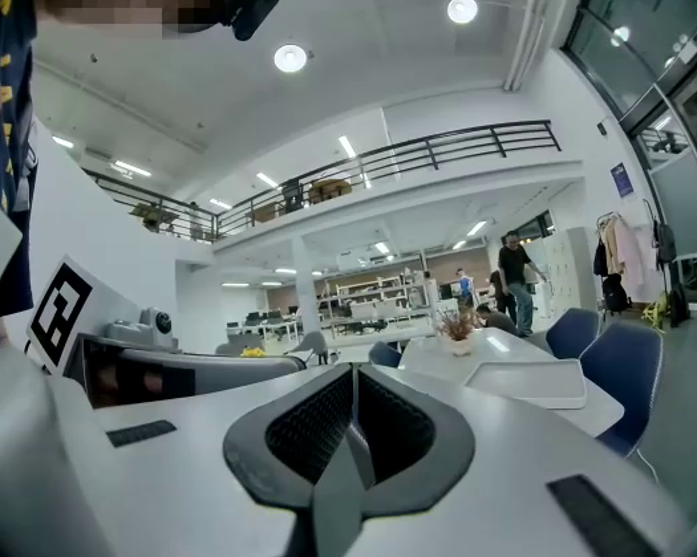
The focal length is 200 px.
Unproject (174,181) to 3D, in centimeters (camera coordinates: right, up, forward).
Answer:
(-539.7, 293.5, 467.4)

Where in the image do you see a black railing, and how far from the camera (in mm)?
(393, 162), 3207 mm

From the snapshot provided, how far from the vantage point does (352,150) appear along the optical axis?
5394 millimetres

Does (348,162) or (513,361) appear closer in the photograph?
(513,361)

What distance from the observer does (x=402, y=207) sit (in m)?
2.936

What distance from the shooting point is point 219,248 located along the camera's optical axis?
13.478 feet

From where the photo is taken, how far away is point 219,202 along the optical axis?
6.722 m

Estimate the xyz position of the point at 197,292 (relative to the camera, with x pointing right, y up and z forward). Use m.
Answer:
(-4.096, -0.414, 4.727)

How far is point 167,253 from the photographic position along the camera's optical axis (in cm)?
208.2

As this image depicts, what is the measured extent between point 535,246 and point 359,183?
4682 millimetres

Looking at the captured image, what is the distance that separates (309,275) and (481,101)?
4.859 metres

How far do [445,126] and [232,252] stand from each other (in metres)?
5.021

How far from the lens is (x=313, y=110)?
3.397 m

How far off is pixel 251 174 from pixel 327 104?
146.56 inches

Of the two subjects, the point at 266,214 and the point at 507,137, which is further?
the point at 266,214

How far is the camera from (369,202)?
307.7 centimetres

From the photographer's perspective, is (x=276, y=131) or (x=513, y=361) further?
(x=276, y=131)

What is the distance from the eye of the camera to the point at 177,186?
4.816 meters
